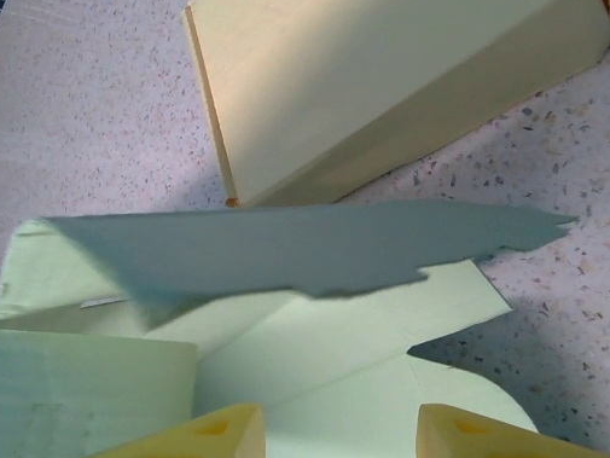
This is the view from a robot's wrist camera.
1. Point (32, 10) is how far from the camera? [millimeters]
Somewhere near 501 mm.
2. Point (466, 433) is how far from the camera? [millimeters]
Somewhere near 73 mm.
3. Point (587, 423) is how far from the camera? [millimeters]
Somewhere near 144 mm.
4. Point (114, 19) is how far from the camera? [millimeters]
Somewhere near 373 mm.
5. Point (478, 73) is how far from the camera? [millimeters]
Somewhere near 140 mm.
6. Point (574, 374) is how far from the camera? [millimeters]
Somewhere near 147 mm.
